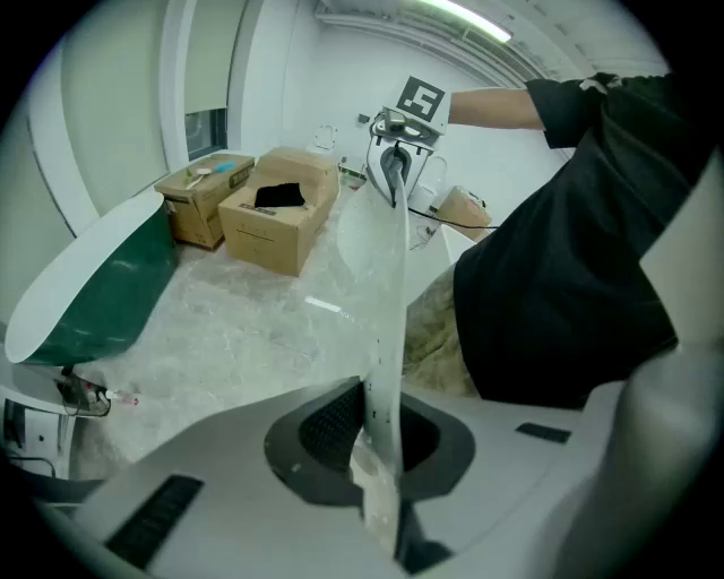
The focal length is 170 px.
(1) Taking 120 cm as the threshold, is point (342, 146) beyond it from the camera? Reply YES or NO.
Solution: YES.
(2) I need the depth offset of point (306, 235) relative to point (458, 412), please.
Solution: 99.3 cm.
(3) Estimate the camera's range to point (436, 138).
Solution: 19.9 cm.
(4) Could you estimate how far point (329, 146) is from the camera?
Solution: 233.2 cm.
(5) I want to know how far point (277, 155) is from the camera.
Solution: 96.1 cm.
